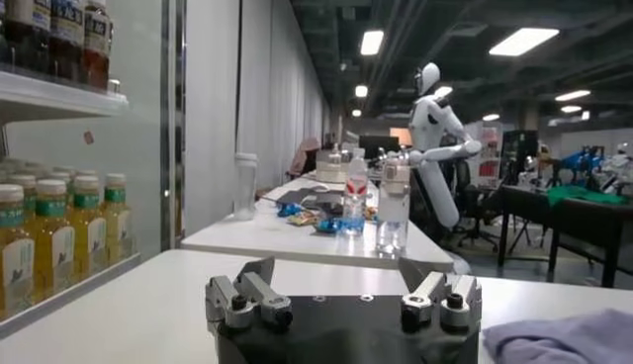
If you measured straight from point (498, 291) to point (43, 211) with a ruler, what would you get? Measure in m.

Around 0.796 meters, point to point.

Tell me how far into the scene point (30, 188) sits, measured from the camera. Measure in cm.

55.5 centimeters or so.

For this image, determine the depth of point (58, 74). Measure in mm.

558 millimeters.

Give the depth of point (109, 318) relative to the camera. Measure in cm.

Around 40.4 centimeters.

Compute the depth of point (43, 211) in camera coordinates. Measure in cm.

About 56.0 centimeters from the camera.

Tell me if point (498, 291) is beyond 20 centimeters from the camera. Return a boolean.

true

